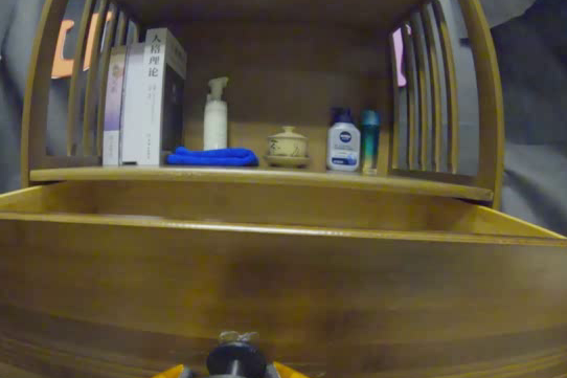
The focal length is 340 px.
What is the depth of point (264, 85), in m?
0.630
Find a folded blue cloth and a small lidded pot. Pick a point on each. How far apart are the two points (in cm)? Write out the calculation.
Folded blue cloth: at (211, 157), depth ≈ 52.9 cm
Small lidded pot: at (287, 147), depth ≈ 58.4 cm
Gap across the image ≈ 13.6 cm
Depth gap = 58.4 − 52.9 = 5.5 cm
Total distance = √(gap across the image² + depth gap²) = √(13.6² + 5.5²) = 14.7 cm
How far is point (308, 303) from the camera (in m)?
0.141
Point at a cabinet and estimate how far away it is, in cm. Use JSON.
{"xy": [257, 52], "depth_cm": 61.2}
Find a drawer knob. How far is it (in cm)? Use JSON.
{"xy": [234, 363], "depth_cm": 12.1}
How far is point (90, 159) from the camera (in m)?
0.494
